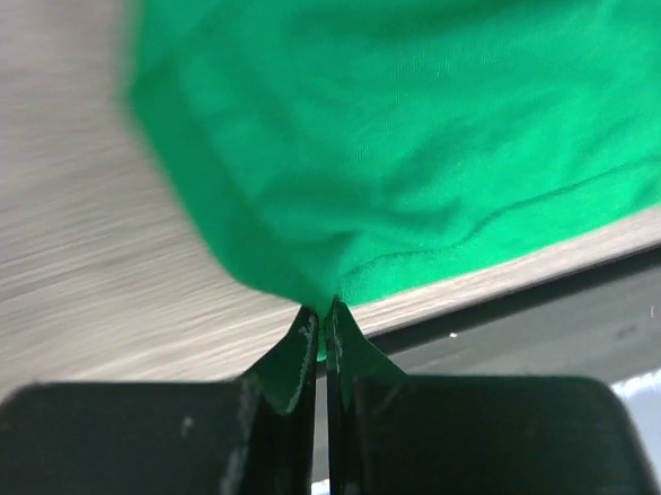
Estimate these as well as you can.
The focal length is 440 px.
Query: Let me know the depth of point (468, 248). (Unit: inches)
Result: Approximately 6.5 inches.
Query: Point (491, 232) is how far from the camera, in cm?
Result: 16.2 centimetres, roughly.
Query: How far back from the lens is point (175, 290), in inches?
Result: About 5.9 inches.
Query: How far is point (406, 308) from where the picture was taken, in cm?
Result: The depth is 18.2 centimetres.
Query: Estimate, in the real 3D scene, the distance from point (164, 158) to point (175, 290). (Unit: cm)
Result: About 5.0 centimetres.
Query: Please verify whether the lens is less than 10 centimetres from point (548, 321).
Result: no
